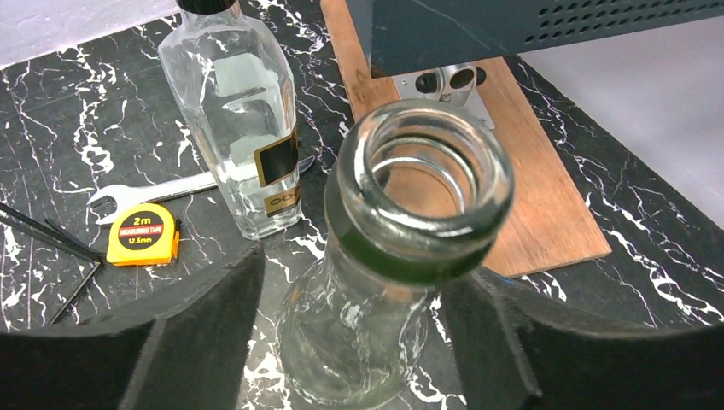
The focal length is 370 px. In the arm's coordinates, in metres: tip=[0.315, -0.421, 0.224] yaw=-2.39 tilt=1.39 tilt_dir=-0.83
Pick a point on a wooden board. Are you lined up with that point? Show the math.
Wooden board: at (551, 237)
Spot straight below the gripper: (330, 339)
Gap right in the image ~ 0.223 m
Gap up in the image ~ 0.102 m
Image right, in the arm's axes = (cos(yaw), sin(yaw)) = (cos(-2.39), sin(-2.39)) = (-0.731, -0.683)
Image up, in the arm's axes = (-sin(yaw), cos(yaw)) = (0.683, -0.731)
Move = gap right * image right + gap up * image up = 0.223 * (-0.731, -0.683) + 0.102 * (0.683, -0.731) = (-0.093, -0.227) m
Goal = tip + move = (0.315, -0.421) + (-0.093, -0.227) = (0.222, -0.648) m
Distance to move = sqrt((-0.093)**2 + (-0.227)**2) = 0.245 m
Lined up (within 0.02 m)? 0.245 >= 0.02, so no
